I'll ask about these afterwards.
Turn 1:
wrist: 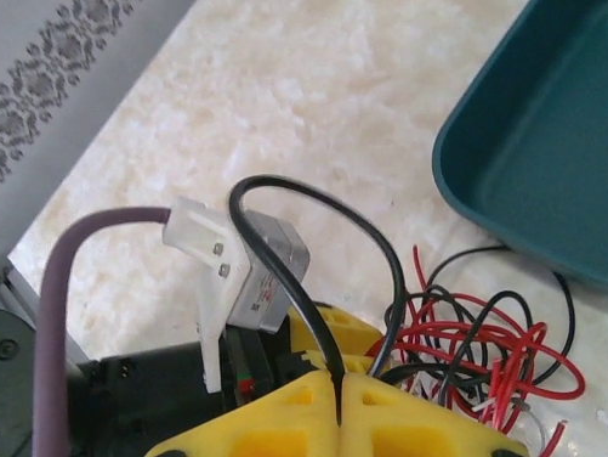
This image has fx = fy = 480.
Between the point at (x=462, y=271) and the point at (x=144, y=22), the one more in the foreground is the point at (x=462, y=271).
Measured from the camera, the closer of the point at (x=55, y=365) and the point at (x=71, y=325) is the point at (x=55, y=365).
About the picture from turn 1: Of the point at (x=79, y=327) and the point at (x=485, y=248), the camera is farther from the point at (x=79, y=327).
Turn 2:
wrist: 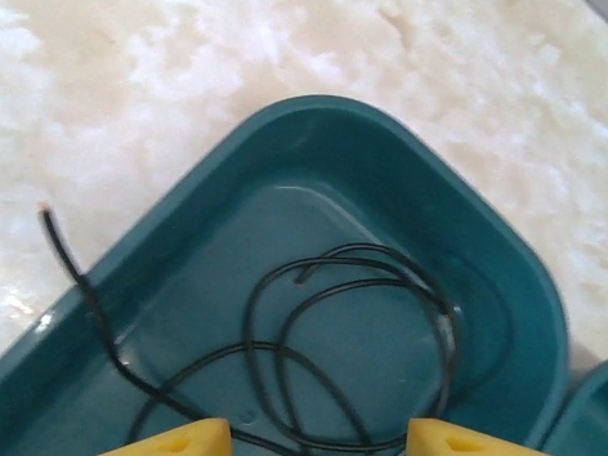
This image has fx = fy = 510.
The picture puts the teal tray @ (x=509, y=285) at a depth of 8.5 inches.
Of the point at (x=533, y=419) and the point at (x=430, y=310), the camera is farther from the point at (x=430, y=310).
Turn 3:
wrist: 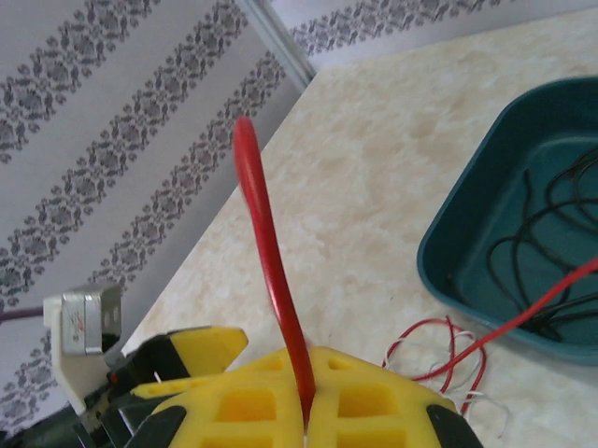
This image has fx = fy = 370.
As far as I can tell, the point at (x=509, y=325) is 9.8 inches from the camera.
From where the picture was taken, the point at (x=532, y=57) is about 18.4 inches away.
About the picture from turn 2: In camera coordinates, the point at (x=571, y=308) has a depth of 11.1 inches.
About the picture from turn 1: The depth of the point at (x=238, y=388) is 8.1 inches.
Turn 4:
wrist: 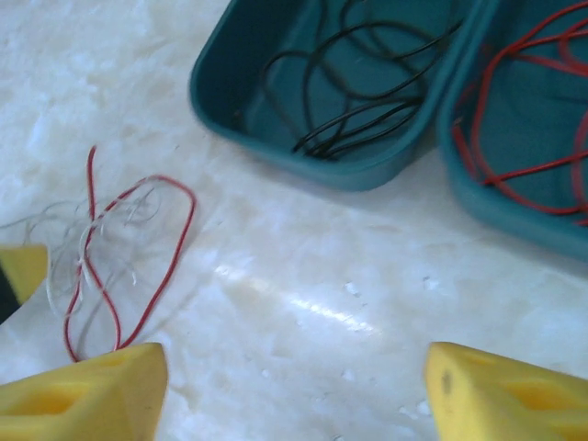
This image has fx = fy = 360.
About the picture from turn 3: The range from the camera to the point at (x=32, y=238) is 22.5 inches.
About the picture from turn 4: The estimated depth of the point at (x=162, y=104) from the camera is 13.4 inches.
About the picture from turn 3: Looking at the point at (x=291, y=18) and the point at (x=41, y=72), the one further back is the point at (x=291, y=18).
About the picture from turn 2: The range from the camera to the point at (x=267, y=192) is 9.5 inches.
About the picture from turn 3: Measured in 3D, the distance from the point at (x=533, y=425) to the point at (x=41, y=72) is 28.7 inches.
